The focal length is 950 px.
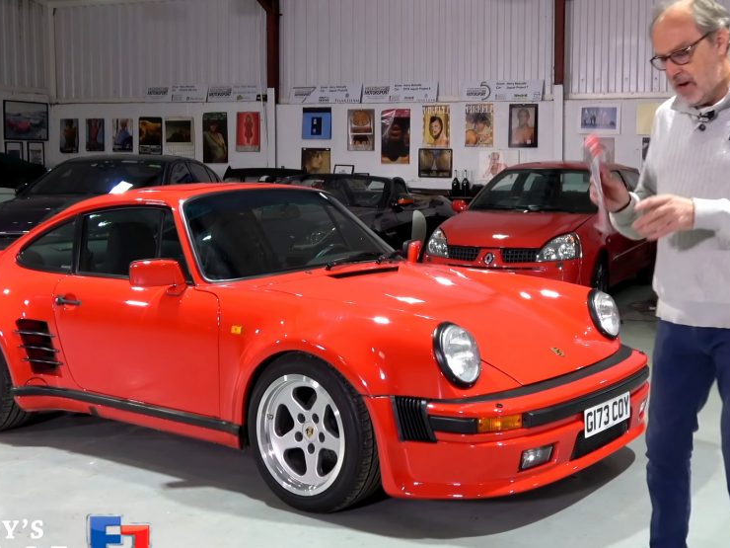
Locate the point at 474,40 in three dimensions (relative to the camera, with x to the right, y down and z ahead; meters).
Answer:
(1.55, -3.31, 13.55)

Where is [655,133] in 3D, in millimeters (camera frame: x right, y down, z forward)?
(745, -359, 2446)

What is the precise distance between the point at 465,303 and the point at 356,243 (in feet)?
2.79

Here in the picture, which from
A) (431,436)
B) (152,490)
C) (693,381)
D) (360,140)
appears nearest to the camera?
(693,381)

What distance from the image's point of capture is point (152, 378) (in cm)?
373

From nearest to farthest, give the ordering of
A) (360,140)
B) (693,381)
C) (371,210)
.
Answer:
(693,381) < (371,210) < (360,140)

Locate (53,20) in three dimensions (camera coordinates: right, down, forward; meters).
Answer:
(-5.41, -4.41, 16.60)

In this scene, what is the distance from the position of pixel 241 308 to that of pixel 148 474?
87 cm

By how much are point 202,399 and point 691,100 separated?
6.92 ft

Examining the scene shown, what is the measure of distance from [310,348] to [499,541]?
2.90 ft

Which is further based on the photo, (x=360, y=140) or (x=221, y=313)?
(x=360, y=140)

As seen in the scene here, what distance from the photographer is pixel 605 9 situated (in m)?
12.7

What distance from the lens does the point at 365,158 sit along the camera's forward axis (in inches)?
575

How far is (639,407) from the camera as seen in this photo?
3.57m

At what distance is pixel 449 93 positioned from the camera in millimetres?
13827

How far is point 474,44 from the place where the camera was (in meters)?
13.5

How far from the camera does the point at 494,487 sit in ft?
10.0

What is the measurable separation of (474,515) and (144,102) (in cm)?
1393

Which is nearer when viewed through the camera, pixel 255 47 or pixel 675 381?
pixel 675 381

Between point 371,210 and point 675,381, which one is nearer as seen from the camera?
point 675,381

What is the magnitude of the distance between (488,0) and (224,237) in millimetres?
10439

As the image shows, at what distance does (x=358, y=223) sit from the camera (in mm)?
4363

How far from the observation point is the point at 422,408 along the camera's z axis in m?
3.04
